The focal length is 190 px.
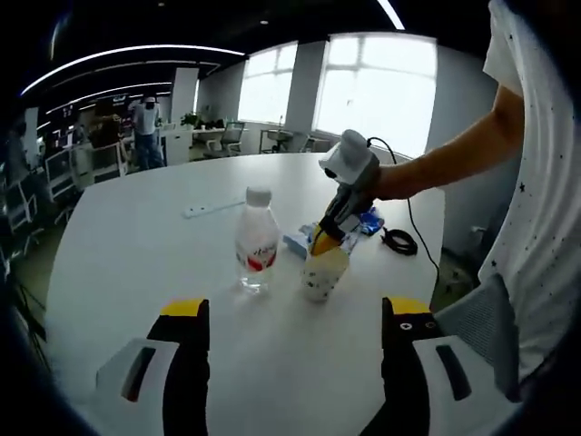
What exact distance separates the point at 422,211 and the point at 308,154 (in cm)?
102.0

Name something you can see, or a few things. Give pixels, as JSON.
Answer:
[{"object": "white speckled T-shirt", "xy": [536, 226]}, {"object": "black cable", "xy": [400, 250]}]

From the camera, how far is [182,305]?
8.6 cm

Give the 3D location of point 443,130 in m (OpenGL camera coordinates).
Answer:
(1.684, 0.983, -1.531)

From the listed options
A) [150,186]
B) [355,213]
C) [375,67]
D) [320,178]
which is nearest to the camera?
[355,213]

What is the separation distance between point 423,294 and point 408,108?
2.373 meters

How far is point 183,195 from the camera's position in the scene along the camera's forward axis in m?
0.565

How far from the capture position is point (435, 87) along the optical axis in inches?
56.10

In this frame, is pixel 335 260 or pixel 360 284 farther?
pixel 360 284

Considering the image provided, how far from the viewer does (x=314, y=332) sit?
0.243 m

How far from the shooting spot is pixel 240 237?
24.3cm

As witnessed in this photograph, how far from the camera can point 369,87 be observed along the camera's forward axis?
2029 millimetres

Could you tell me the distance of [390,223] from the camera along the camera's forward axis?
60.1 centimetres

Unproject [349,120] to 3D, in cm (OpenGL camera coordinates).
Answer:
(76.8, 136.4, -239.8)

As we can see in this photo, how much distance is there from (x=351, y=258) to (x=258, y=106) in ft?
13.470

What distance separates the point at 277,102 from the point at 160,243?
3633 millimetres

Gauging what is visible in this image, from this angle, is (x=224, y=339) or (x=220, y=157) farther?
(x=220, y=157)

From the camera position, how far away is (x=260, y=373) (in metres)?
0.175
